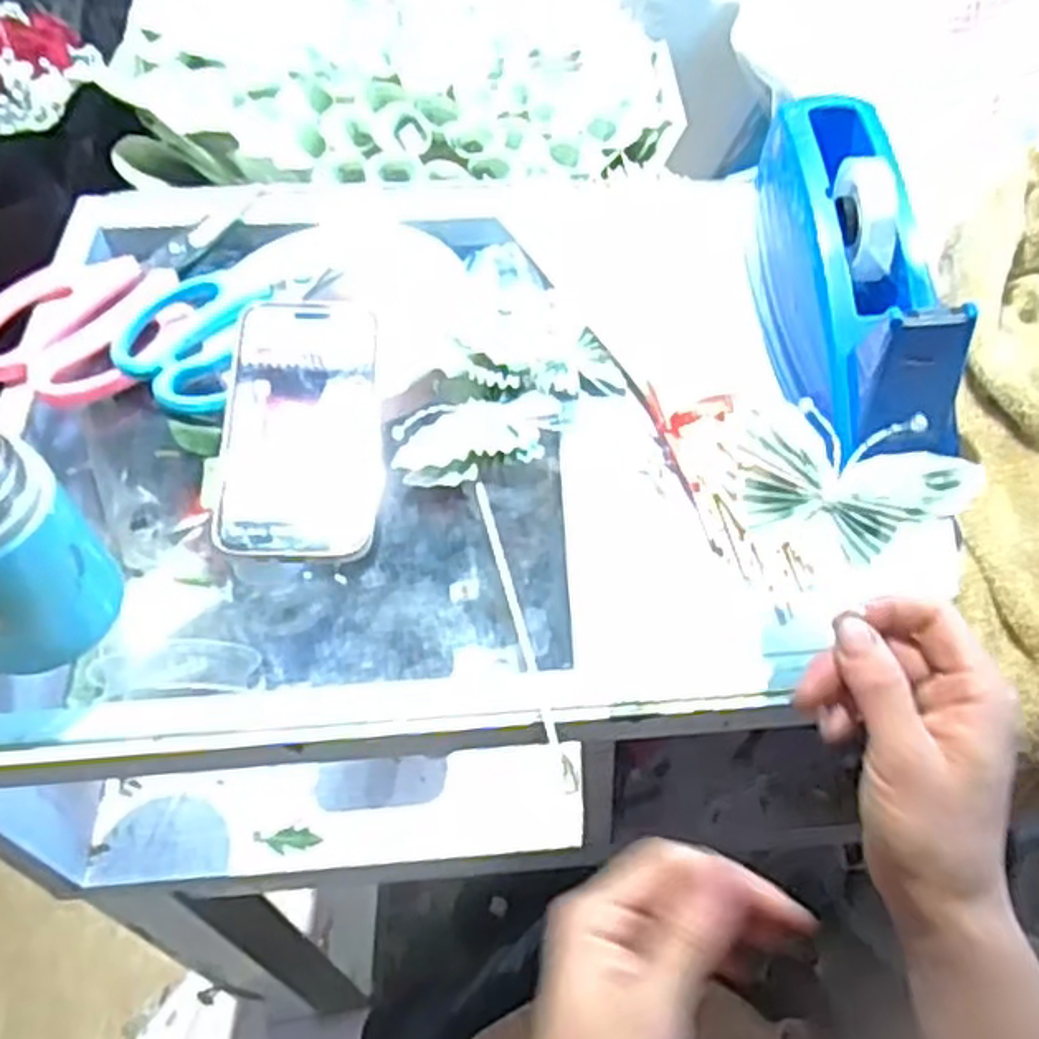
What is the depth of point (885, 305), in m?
0.492
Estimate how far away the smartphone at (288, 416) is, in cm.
49.8
